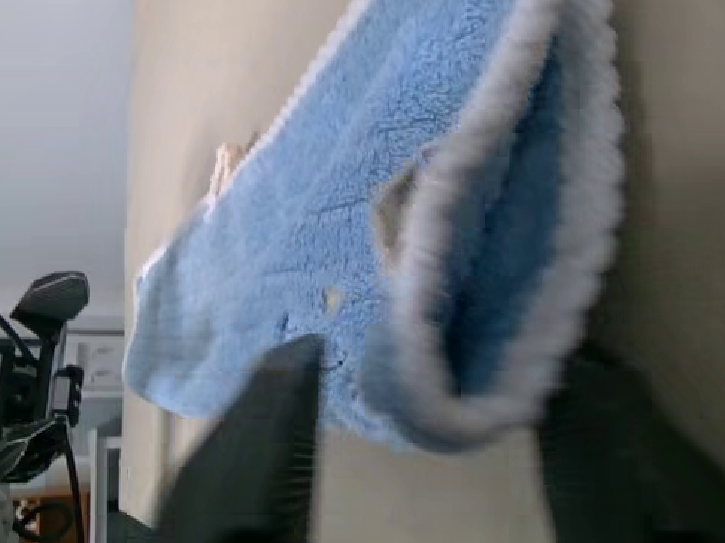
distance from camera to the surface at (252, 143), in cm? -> 23.2 centimetres
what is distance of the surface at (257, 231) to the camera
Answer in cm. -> 19.3 centimetres
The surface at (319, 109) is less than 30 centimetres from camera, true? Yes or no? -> yes
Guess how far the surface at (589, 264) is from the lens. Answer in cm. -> 7.4 centimetres
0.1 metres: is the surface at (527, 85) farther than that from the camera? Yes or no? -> no
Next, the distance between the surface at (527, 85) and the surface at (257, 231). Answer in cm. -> 12.8 centimetres
